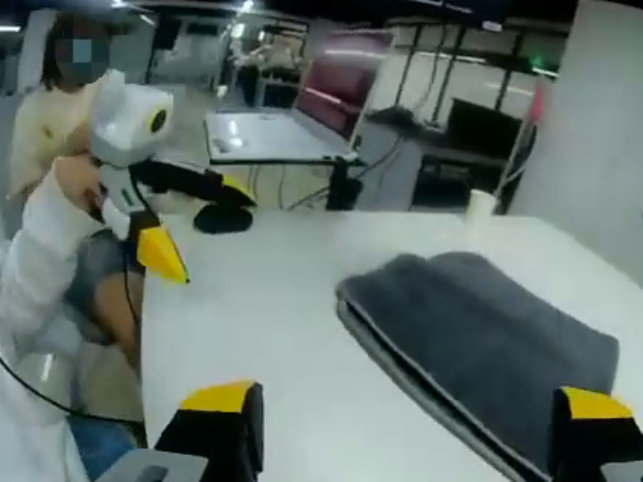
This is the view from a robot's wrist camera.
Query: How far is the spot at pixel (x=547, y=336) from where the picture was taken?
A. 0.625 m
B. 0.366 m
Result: B
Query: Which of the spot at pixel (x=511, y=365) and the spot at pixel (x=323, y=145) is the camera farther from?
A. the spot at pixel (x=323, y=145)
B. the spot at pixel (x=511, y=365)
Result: A
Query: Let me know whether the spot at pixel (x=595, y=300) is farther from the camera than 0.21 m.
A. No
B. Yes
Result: B
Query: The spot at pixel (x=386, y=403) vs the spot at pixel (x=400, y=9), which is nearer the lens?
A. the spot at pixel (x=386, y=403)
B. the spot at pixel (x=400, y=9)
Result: A
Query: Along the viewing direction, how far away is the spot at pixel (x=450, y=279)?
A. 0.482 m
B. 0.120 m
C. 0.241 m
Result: A
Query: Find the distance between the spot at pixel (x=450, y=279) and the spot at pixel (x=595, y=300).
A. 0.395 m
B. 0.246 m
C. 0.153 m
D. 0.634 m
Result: A
